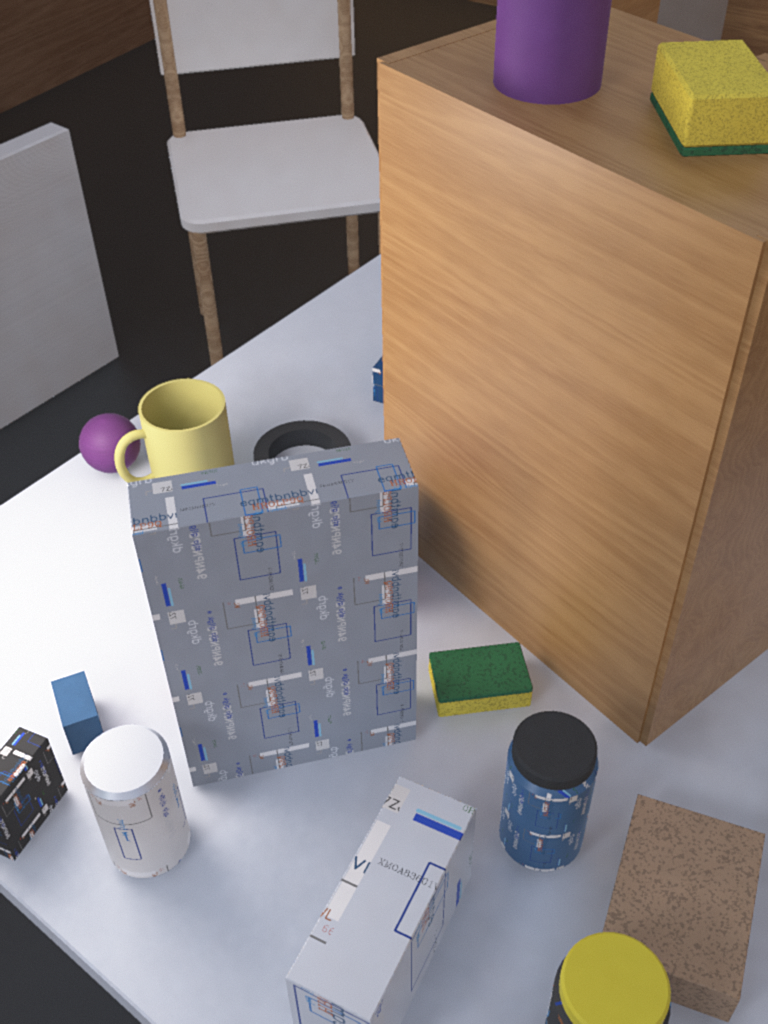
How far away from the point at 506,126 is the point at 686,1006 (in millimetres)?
636

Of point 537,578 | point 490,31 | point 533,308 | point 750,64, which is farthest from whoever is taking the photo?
point 537,578

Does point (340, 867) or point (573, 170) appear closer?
point (573, 170)

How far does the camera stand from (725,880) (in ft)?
2.677

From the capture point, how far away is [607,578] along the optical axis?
87.9cm

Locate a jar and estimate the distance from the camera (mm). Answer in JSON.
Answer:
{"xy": [548, 790], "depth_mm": 789}

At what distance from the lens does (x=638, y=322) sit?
0.723 metres

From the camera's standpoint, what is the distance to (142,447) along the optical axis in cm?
125.7

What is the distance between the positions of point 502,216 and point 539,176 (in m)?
0.054

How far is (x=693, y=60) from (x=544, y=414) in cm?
27.0

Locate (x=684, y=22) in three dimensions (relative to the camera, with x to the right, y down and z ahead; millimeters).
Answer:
(884, -1439, 3200)

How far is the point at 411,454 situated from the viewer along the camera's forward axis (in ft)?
3.415

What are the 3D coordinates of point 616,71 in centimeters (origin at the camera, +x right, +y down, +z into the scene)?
(17.0, -32.3, 79.8)

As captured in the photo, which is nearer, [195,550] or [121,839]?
[195,550]

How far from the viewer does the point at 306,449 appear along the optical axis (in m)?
1.250

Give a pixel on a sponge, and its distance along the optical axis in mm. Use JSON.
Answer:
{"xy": [479, 679], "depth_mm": 973}

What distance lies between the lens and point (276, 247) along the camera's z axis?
2.954 metres

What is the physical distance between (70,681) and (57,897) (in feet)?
0.610

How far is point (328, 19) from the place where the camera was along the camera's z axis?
2.313m
